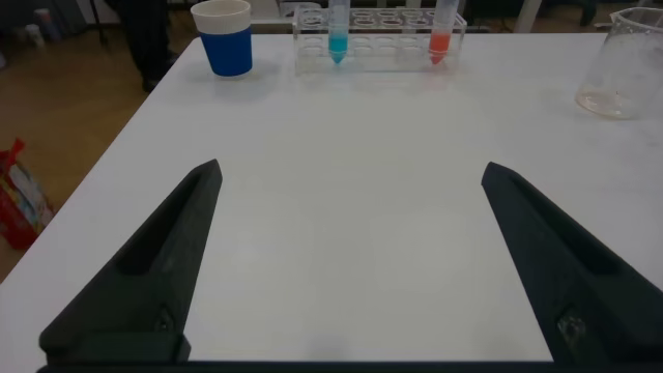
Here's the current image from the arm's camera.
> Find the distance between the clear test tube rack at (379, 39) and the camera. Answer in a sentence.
The depth of the clear test tube rack at (379, 39) is 54.7 centimetres.
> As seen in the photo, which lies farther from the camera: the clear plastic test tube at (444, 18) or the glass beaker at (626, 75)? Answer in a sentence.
Looking at the clear plastic test tube at (444, 18) and the glass beaker at (626, 75), the one further back is the clear plastic test tube.
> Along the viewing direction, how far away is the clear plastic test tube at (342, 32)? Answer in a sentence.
Measured from the camera, the clear plastic test tube at (342, 32) is 46.0 centimetres away.
